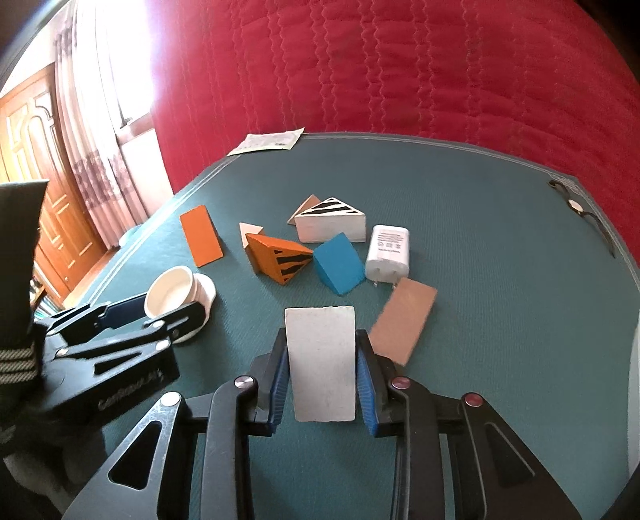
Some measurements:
Prompt: At what distance from the camera does the white charger plug appear? In inches, please.
Response: Approximately 6.8 in.

Prompt: Pick the nearer of the blue wedge at pixel (339, 268) and the flat tan block at pixel (403, 320).
Response: The flat tan block is closest.

Prompt: How long would a straight line from the striped orange wedge at pixel (276, 258) to the flat tan block at pixel (403, 320) be? In inches, please.
Response: About 3.7 in.

Prompt: With the gripper opened to 2.5 in, will the white charger plug fit between the fingers? Yes or no?
Response: Yes.

Prompt: Which sits closer to the camera, the striped orange wedge at pixel (276, 258) or the striped white wedge at pixel (331, 223), in this frame?
Response: The striped orange wedge is nearer.

Prompt: How far is the striped white wedge at pixel (331, 223) to the white wedge block at pixel (320, 362)? In inches, please.
Response: Estimated: 5.0 in.

